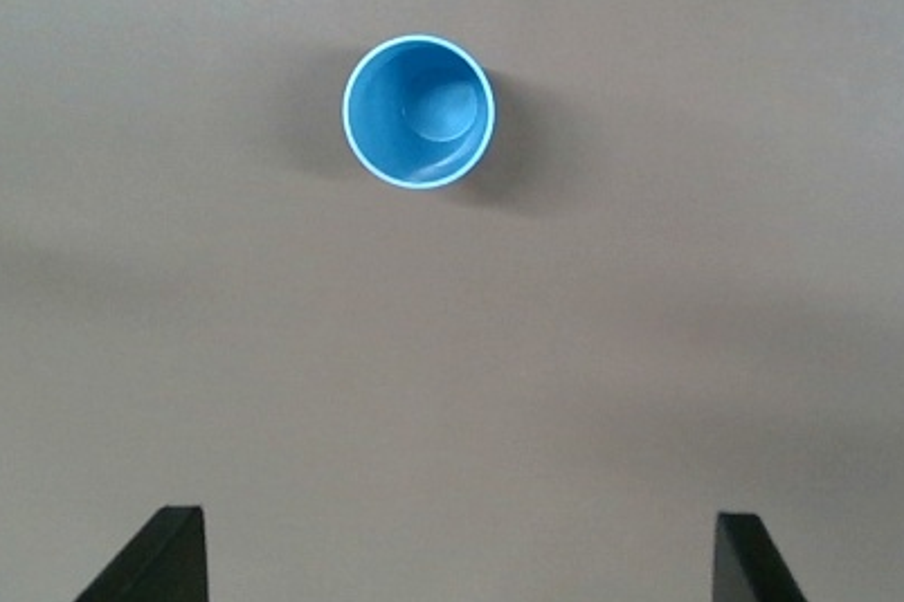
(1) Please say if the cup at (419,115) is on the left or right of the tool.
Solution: left
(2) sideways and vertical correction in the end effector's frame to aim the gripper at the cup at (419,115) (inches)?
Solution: 2.1 inches left and 3.0 inches up
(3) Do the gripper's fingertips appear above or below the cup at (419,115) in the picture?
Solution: below
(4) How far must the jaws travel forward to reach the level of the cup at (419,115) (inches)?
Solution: 15.9 inches
